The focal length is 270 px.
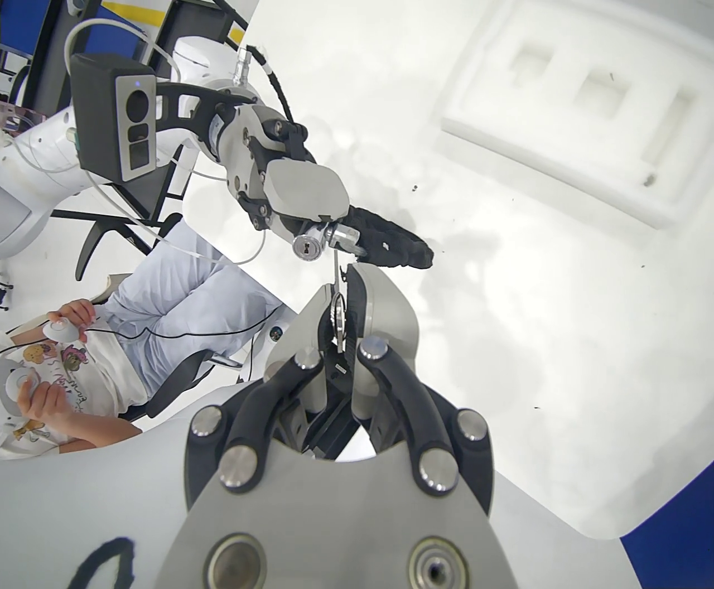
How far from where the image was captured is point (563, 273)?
33.9cm

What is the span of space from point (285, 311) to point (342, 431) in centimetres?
41.6

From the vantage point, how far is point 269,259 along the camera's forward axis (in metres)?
0.529

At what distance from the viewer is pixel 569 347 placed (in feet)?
1.114

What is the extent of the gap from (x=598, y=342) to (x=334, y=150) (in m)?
0.482

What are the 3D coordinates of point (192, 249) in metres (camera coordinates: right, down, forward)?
(-0.422, -0.088, 0.717)

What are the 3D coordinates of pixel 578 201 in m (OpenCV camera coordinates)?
(0.297, -0.103, 0.326)

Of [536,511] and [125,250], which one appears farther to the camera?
[125,250]

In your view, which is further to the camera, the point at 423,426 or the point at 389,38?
the point at 389,38

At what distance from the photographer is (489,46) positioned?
0.322 meters

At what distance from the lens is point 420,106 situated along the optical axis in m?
0.396

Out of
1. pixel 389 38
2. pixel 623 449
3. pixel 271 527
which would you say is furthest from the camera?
pixel 389 38

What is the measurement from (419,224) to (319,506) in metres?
0.399

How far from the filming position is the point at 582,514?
0.336 metres

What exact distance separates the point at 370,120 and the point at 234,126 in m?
0.291

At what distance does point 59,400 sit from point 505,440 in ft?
2.887

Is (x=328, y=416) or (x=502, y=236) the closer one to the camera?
(x=502, y=236)

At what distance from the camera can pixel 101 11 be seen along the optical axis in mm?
1153

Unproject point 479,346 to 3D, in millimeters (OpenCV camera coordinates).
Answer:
(193, 95, 386)

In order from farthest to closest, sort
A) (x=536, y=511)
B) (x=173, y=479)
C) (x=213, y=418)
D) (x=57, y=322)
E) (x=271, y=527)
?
(x=536, y=511)
(x=57, y=322)
(x=173, y=479)
(x=213, y=418)
(x=271, y=527)

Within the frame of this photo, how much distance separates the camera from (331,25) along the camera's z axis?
0.440m

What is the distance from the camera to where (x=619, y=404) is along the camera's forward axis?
31.7 cm

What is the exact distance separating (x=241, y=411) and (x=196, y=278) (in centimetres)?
77.2
